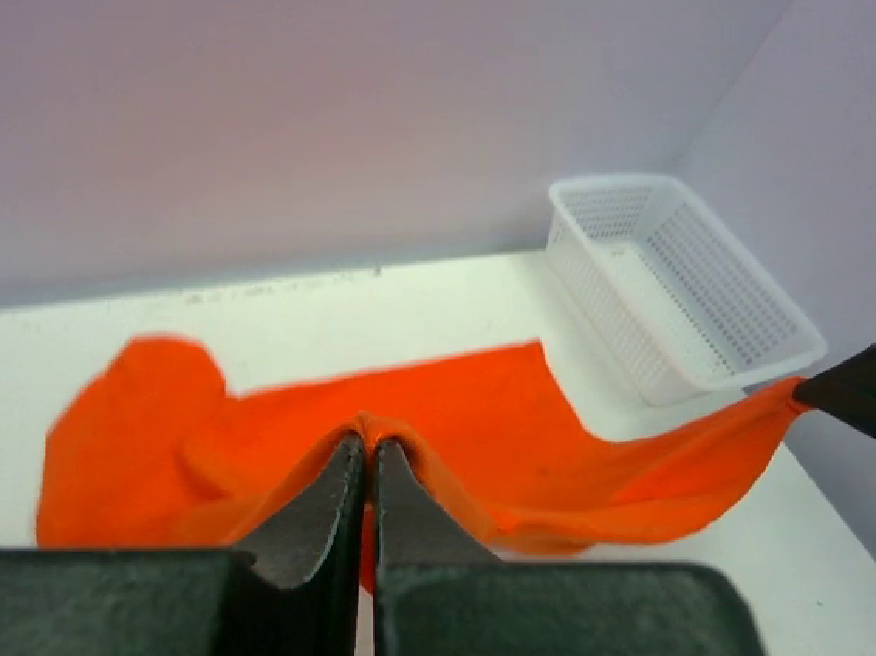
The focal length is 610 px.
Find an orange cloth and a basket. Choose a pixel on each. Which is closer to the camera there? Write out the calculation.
Orange cloth: at (161, 458), depth ≈ 55.1 cm
Basket: at (684, 305), depth ≈ 89.3 cm
Depths: 55.1 < 89.3
Closer: orange cloth
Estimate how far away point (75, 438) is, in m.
0.541
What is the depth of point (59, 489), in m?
0.511
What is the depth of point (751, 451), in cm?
45.9
